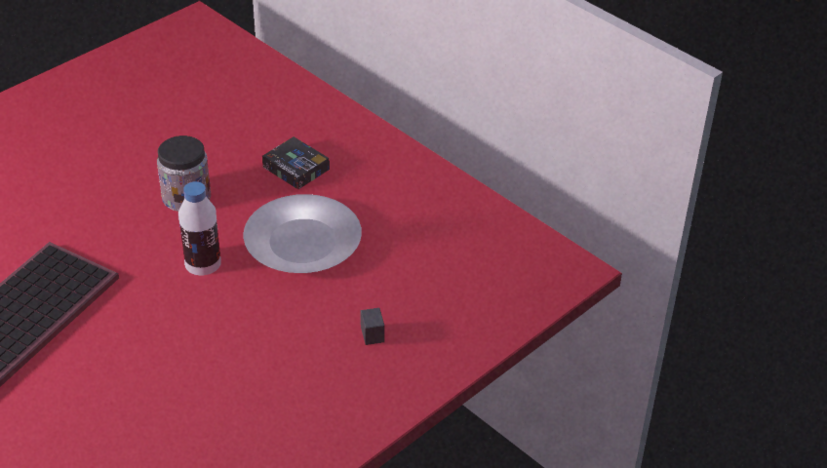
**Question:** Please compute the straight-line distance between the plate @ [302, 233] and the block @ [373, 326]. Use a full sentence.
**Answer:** As the crow flies, the plate @ [302, 233] to the block @ [373, 326] is 0.25 metres.

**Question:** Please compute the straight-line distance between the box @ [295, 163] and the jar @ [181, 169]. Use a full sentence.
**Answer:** As the crow flies, the box @ [295, 163] to the jar @ [181, 169] is 0.20 metres.

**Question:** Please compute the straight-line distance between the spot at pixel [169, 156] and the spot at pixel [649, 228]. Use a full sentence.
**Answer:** As the crow flies, the spot at pixel [169, 156] to the spot at pixel [649, 228] is 0.74 metres.

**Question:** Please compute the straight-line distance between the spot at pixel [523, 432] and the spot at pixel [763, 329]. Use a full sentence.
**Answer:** As the crow flies, the spot at pixel [523, 432] to the spot at pixel [763, 329] is 0.65 metres.

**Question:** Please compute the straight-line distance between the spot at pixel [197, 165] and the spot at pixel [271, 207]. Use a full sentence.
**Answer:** As the crow flies, the spot at pixel [197, 165] to the spot at pixel [271, 207] is 0.13 metres.

